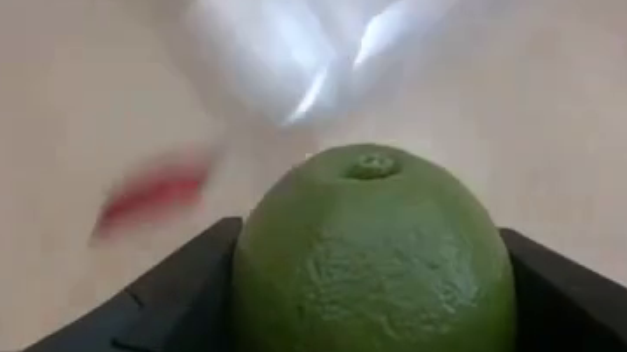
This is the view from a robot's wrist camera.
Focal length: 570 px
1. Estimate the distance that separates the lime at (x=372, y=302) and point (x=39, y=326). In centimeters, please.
22.8
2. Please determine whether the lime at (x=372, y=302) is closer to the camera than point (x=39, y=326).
Yes.
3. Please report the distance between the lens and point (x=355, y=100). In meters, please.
0.270
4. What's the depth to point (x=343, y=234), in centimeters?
8.0
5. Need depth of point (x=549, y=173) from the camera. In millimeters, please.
270
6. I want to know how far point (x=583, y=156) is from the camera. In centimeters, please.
27.1
